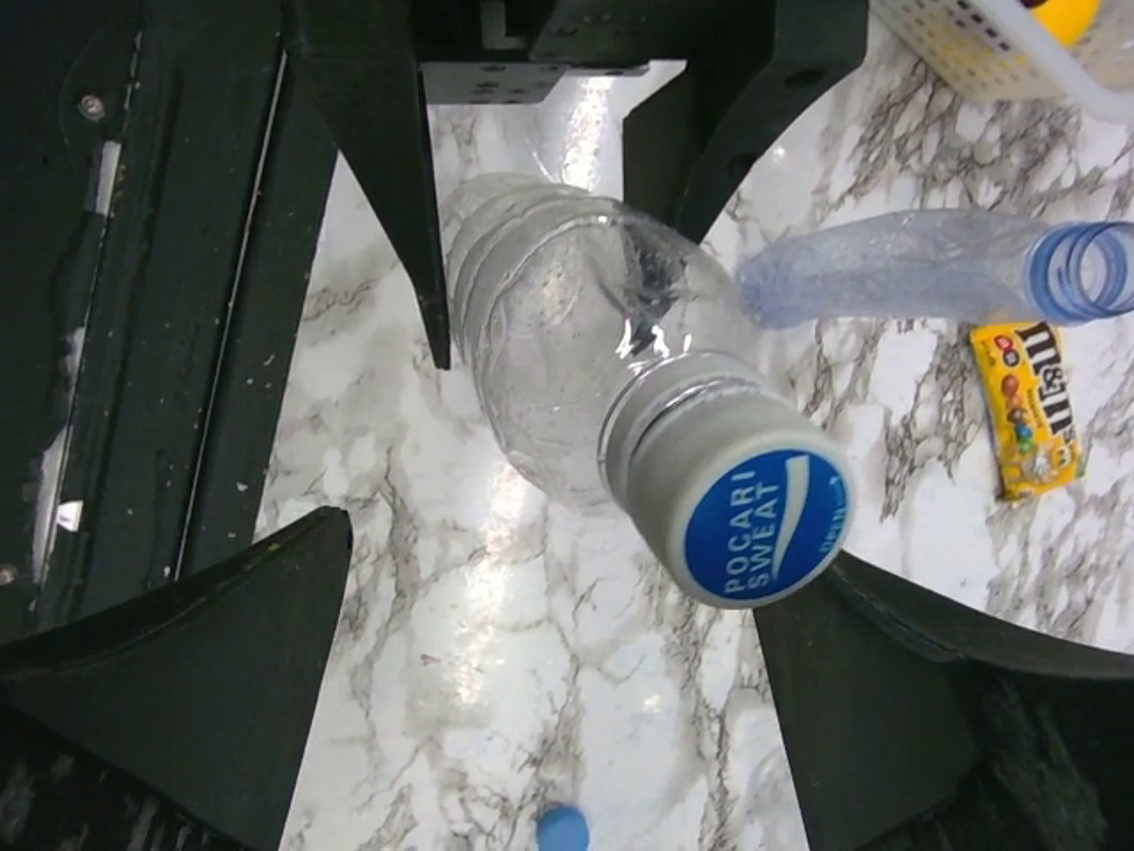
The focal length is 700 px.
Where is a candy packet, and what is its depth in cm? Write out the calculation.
Position in the image: (1032, 405)
Endpoints: (990, 415), (1068, 398)
Size in the image = sqrt((1068 - 990)^2 + (415 - 398)^2) = 80 px
True size: about 4.9 cm
Depth = focal length * true size / size in the image = 700 * 4.9 / 80 = 42.9 cm
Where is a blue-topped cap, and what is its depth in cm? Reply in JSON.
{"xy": [736, 515], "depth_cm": 9.2}
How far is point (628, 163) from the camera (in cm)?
21.5
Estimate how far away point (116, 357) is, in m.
0.356
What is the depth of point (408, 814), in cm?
41.7
